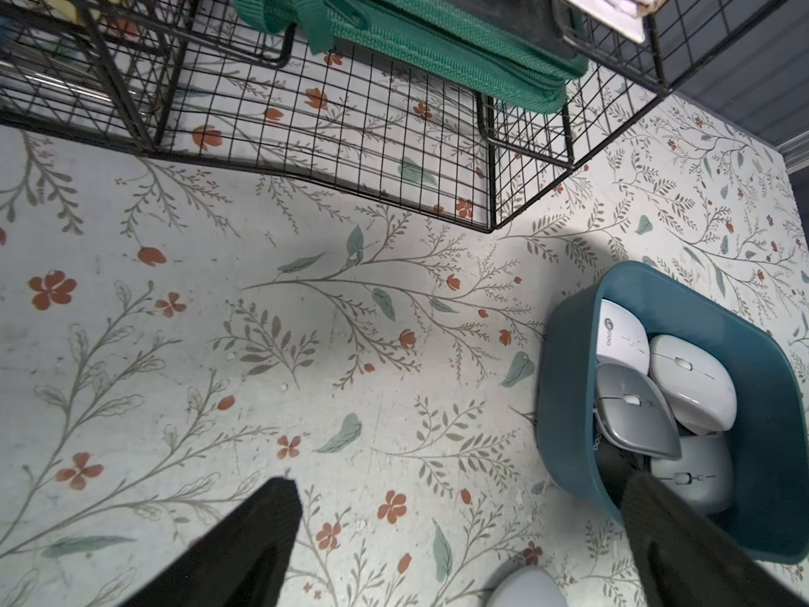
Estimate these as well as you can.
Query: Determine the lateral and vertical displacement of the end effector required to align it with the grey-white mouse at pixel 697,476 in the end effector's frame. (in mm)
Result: 193 millimetres right and 157 millimetres down
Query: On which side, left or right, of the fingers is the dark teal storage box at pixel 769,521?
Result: right
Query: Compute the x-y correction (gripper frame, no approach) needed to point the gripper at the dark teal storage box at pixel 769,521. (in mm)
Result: 248 millimetres right and 184 millimetres down
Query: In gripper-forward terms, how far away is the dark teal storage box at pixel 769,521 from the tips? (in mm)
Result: 106 millimetres
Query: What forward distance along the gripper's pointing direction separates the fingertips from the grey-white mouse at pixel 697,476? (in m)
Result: 0.124 metres
